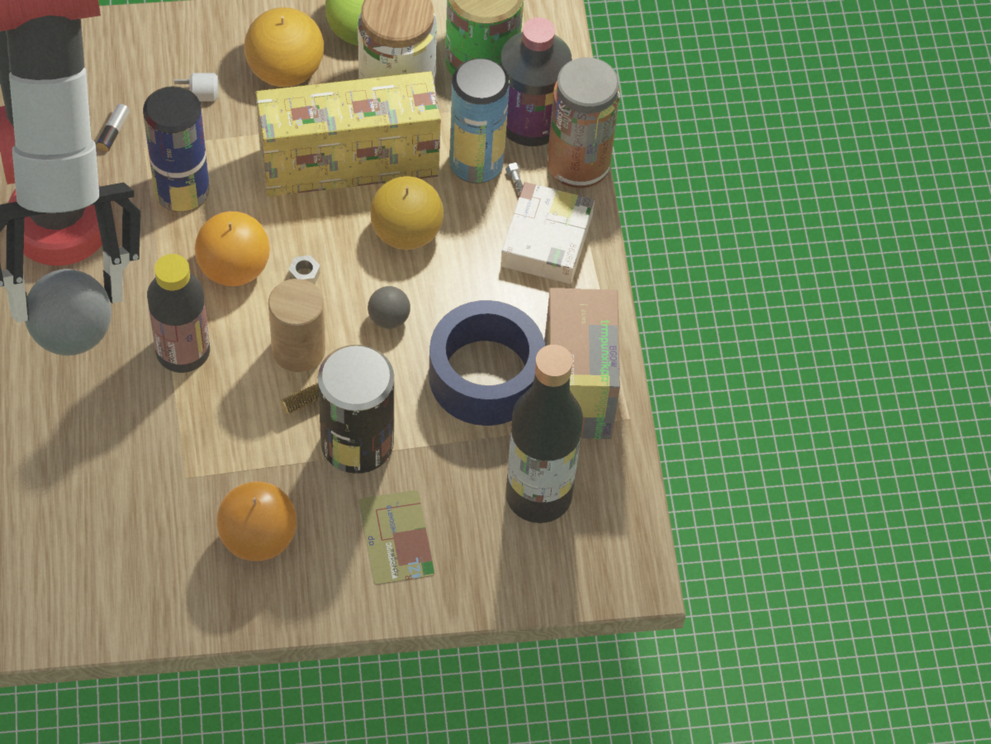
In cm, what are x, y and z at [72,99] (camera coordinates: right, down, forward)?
(-31.0, -20.0, 179.1)

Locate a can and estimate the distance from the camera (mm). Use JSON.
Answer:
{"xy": [478, 120], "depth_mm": 2268}

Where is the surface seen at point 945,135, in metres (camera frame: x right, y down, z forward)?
(0.608, -0.318, 3.299)

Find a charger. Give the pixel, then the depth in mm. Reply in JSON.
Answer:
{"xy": [202, 85], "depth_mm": 2376}

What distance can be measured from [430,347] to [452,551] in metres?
0.19

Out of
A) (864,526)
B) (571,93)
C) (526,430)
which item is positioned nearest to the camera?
(526,430)

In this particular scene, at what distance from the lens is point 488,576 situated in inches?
84.46

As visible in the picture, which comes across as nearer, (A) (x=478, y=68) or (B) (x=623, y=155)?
(A) (x=478, y=68)

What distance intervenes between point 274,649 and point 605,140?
1.895 feet

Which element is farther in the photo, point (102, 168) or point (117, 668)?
point (102, 168)

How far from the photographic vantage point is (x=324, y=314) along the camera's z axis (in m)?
2.28

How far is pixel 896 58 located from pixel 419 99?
49.32 inches

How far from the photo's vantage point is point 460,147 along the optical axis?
231.5 cm

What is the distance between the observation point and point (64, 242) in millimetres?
2265

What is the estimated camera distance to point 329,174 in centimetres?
232.7

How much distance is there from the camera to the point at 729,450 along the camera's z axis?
3.04 metres

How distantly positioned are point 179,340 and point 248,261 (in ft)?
0.35

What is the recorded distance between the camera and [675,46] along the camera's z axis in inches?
132.26

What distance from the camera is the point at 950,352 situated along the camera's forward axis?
3.12m
